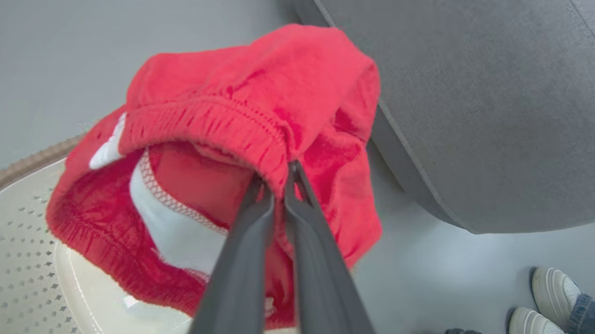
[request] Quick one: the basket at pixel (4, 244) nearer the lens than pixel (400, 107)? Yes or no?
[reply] Yes.
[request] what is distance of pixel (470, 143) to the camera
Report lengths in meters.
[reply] The camera sees pixel (470, 143) at a depth of 0.302m.
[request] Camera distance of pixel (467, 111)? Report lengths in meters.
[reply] The photo places pixel (467, 111) at a depth of 0.291m.
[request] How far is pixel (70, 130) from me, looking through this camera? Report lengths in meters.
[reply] The estimated depth of pixel (70, 130) from the camera is 0.319m.
